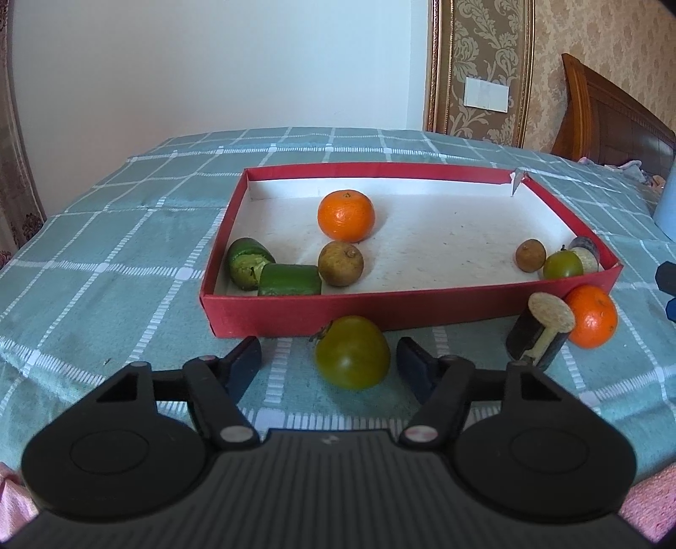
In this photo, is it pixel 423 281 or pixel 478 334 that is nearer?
pixel 478 334

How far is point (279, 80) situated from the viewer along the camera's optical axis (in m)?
0.707

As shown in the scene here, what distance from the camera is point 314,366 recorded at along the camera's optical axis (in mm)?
158

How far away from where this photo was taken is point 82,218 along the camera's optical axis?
0.987 feet

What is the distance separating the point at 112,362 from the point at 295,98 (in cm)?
78.1

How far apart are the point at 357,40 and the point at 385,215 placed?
686 millimetres

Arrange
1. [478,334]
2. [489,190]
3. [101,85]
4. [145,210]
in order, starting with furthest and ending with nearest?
[101,85]
[489,190]
[145,210]
[478,334]

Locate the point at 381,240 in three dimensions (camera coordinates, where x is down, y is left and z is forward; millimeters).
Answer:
(-22, -41, 249)

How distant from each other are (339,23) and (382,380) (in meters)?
0.853

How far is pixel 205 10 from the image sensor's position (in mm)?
546

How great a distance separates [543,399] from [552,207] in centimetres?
28.7

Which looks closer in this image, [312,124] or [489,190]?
[489,190]

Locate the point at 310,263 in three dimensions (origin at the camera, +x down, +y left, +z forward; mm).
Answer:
(-3, 14, 224)

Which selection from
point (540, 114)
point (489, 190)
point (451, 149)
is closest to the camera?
point (489, 190)

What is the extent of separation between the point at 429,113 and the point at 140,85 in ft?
2.565

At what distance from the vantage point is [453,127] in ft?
2.593

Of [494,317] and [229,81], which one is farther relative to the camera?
[229,81]

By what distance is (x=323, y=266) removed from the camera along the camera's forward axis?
193mm

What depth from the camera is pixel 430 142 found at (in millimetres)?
525

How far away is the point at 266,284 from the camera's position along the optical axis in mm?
161

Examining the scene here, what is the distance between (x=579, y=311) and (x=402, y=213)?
18.0 cm

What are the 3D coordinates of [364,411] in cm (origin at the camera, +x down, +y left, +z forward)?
(6.8, -1.6, 13.7)

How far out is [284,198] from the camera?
1.008ft
